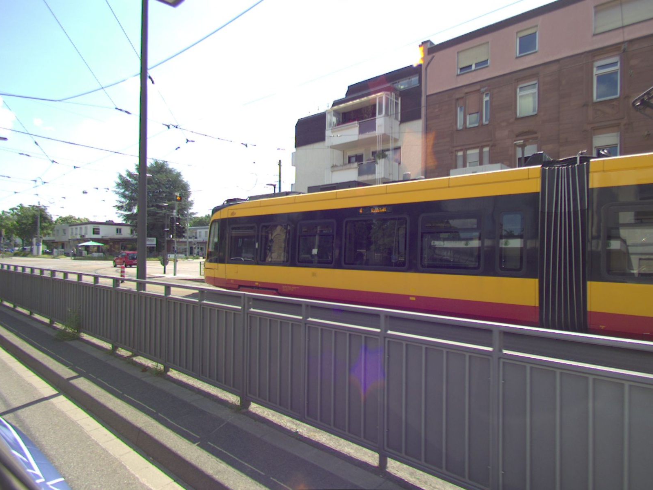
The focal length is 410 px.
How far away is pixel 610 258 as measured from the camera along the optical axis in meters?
6.60

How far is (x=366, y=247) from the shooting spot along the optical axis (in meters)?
13.5

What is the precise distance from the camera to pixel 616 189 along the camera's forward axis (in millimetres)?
6649

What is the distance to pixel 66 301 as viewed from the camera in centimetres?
662

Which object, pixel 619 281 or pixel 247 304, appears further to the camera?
pixel 247 304

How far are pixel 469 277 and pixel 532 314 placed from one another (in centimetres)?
137

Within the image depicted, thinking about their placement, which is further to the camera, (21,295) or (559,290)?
(21,295)

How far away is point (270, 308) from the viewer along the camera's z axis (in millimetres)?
11721

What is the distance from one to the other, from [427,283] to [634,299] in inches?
150

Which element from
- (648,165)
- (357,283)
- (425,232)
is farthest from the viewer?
(357,283)

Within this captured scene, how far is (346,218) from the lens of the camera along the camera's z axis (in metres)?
10.6

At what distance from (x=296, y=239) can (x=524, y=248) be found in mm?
6285

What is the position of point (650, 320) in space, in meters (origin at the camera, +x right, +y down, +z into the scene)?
(5.16, 1.17, 6.26)

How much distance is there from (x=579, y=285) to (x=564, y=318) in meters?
0.64

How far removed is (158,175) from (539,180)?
79.1 metres

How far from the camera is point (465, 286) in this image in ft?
27.5

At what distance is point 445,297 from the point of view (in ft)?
28.6

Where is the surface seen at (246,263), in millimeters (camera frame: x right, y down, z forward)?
(-2628, 601, 13626)

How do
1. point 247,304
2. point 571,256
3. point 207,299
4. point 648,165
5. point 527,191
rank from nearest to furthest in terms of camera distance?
point 648,165
point 571,256
point 527,191
point 247,304
point 207,299

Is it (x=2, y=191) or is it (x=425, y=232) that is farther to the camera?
(x=2, y=191)

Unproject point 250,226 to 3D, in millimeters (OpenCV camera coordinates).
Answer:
(-2477, -582, 13514)

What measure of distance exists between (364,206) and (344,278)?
74.4 inches

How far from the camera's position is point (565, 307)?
724 centimetres
